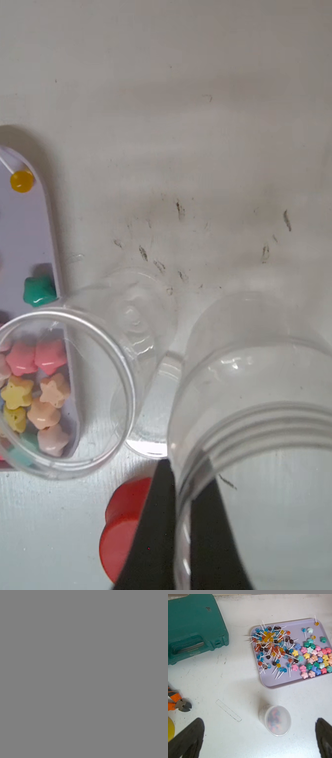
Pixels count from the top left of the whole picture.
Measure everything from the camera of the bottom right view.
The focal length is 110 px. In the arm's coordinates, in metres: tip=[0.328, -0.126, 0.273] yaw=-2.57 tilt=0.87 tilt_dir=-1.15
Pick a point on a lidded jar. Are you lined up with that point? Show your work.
Lidded jar: at (275, 720)
Going straight down, the gripper lands at: (245, 714)
Error right in the picture ≈ 0.057 m
Error up in the picture ≈ -0.008 m
Picture right, in the arm's axes = (cos(yaw), sin(yaw)) = (cos(-2.57), sin(-2.57)) = (-0.841, -0.541)
Picture up, in the arm's axes = (-sin(yaw), cos(yaw)) = (0.541, -0.841)
Move = error right × picture right + error up × picture up = 0.057 × (-0.841, -0.541) + (-0.008) × (0.541, -0.841) = (-0.052, -0.024) m
Target = tip + move = (0.328, -0.126) + (-0.052, -0.024) = (0.276, -0.150) m
Distance to move = √((-0.052)² + (-0.024)²) = 0.057 m
Lined up (within 0.02 m)? 0.057 ≥ 0.02, so no
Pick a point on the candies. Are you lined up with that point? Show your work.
Candies: at (295, 652)
Going straight down, the gripper lands at: (245, 714)
Error right in the picture ≈ 0.170 m
Error up in the picture ≈ 0.190 m
Picture right, in the arm's axes = (cos(yaw), sin(yaw)) = (cos(-2.57), sin(-2.57)) = (-0.841, -0.541)
Picture up, in the arm's axes = (-sin(yaw), cos(yaw)) = (0.541, -0.841)
Move = error right × picture right + error up × picture up = 0.170 × (-0.841, -0.541) + 0.190 × (0.541, -0.841) = (-0.040, -0.252) m
Target = tip + move = (0.328, -0.126) + (-0.040, -0.252) = (0.288, -0.378) m
Distance to move = √((-0.040)² + (-0.252)²) = 0.255 m
Lined up (within 0.02 m)? 0.255 ≥ 0.02, so no
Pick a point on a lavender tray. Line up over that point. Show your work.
Lavender tray: at (275, 682)
Going straight down, the gripper lands at: (245, 714)
Error right in the picture ≈ 0.096 m
Error up in the picture ≈ 0.090 m
Picture right, in the arm's axes = (cos(yaw), sin(yaw)) = (cos(-2.57), sin(-2.57)) = (-0.841, -0.541)
Picture up, in the arm's axes = (-sin(yaw), cos(yaw)) = (0.541, -0.841)
Move = error right × picture right + error up × picture up = 0.096 × (-0.841, -0.541) + 0.090 × (0.541, -0.841) = (-0.032, -0.128) m
Target = tip + move = (0.328, -0.126) + (-0.032, -0.128) = (0.296, -0.254) m
Distance to move = √((-0.032)² + (-0.128)²) = 0.132 m
Lined up already (within 0.02 m)? 0.132 ≥ 0.02, so no
